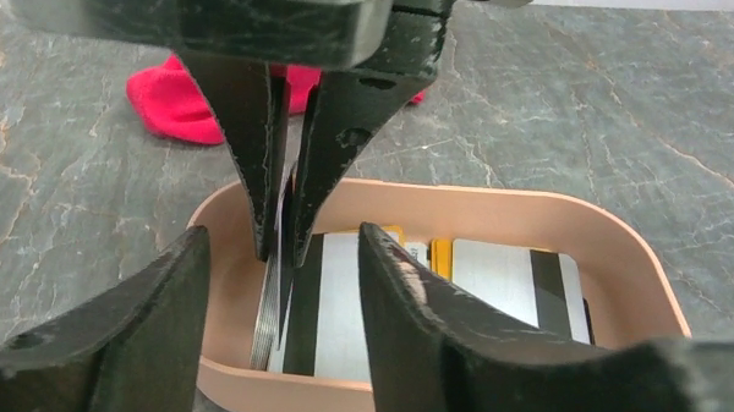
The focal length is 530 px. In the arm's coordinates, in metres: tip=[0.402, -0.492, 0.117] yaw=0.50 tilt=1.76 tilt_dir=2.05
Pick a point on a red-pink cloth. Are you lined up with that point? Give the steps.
Red-pink cloth: pixel (164, 94)
Spot straight below the gripper: (282, 236)
Offset right in the image ≈ -0.084 m
Offset up in the image ≈ 0.188 m
Image right, in the arm's axes = (cos(yaw), sin(yaw)) = (cos(0.50), sin(0.50)) = (0.878, 0.479)
Image up, in the arm's axes = (-sin(yaw), cos(yaw)) = (-0.479, 0.878)
Move = offset right × image right + offset up × image up = -0.084 × (0.878, 0.479) + 0.188 × (-0.479, 0.878) = (-0.164, 0.125) m
Target = tip + move = (0.402, -0.492) + (-0.164, 0.125) = (0.238, -0.367) m
Distance to move = √((-0.164)² + 0.125²) = 0.206 m
Lined up (within 0.02 m)? 0.206 ≥ 0.02, so no
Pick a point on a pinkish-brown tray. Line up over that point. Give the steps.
Pinkish-brown tray: pixel (520, 218)
Spot straight below the gripper: (282, 236)
Offset right in the image ≈ 0.101 m
Offset up in the image ≈ 0.068 m
Image right, in the arm's axes = (cos(yaw), sin(yaw)) = (cos(0.50), sin(0.50)) = (0.878, 0.479)
Image up, in the arm's axes = (-sin(yaw), cos(yaw)) = (-0.479, 0.878)
Move = offset right × image right + offset up × image up = 0.101 × (0.878, 0.479) + 0.068 × (-0.479, 0.878) = (0.056, 0.108) m
Target = tip + move = (0.402, -0.492) + (0.056, 0.108) = (0.458, -0.384) m
Distance to move = √(0.056² + 0.108²) = 0.122 m
Lined up already (within 0.02 m)? 0.122 ≥ 0.02, so no
